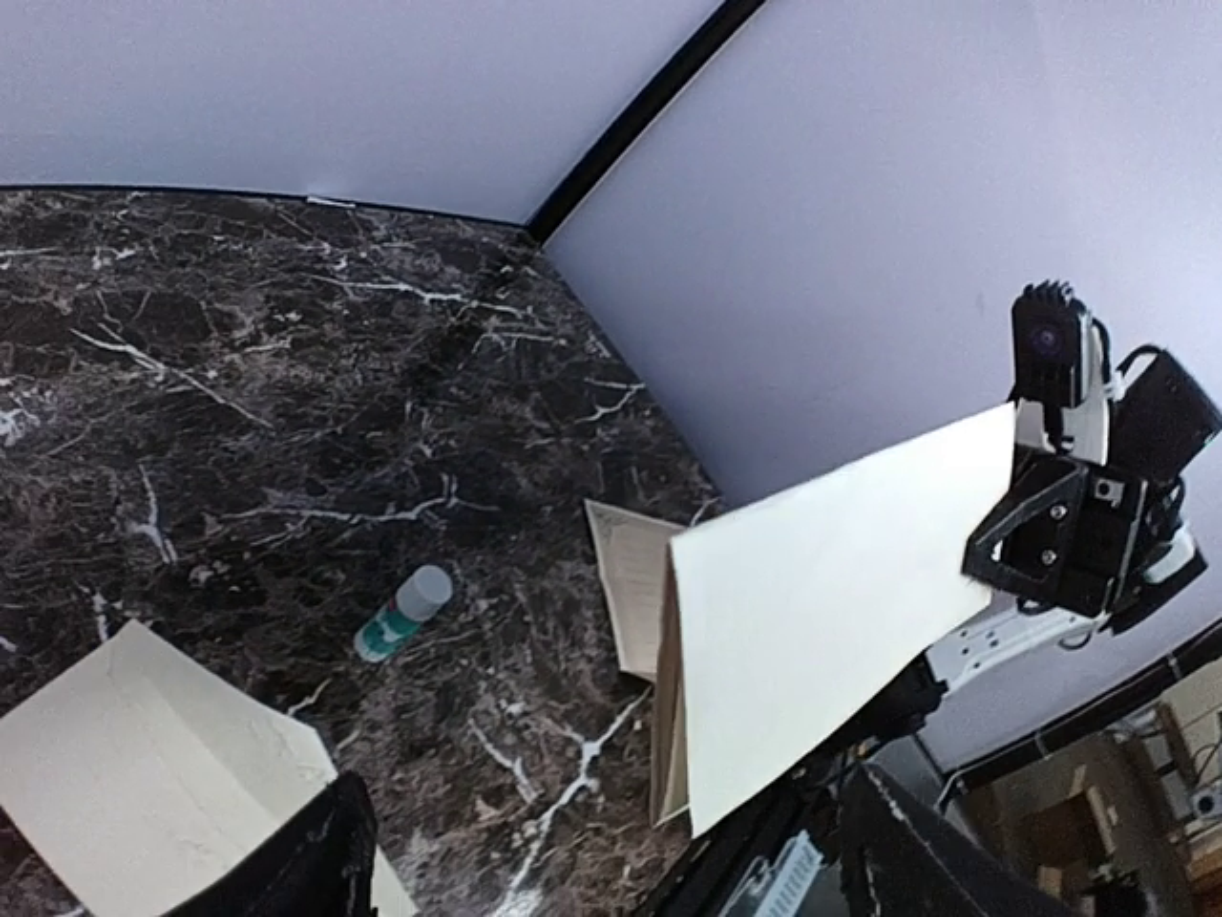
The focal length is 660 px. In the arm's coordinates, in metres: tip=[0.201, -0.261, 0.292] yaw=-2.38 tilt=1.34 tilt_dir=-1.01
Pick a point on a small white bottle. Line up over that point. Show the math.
Small white bottle: pixel (426, 591)
Where the gripper would land: (242, 906)
Offset right in the picture ≈ 0.036 m
Offset up in the picture ≈ 0.171 m
Picture right, in the arm's axes = (cos(yaw), sin(yaw)) = (cos(-2.38), sin(-2.38)) = (-0.724, -0.690)
Picture up, in the arm's axes = (-sin(yaw), cos(yaw)) = (0.690, -0.724)
Move = offset right × picture right + offset up × picture up = 0.036 × (-0.724, -0.690) + 0.171 × (0.690, -0.724) = (0.092, -0.149) m
Target = tip + move = (0.201, -0.261) + (0.092, -0.149) = (0.293, -0.410) m
Distance to move = √(0.092² + (-0.149)²) = 0.175 m
Lined up to begin with (within 0.02 m)? 0.175 ≥ 0.02, so no
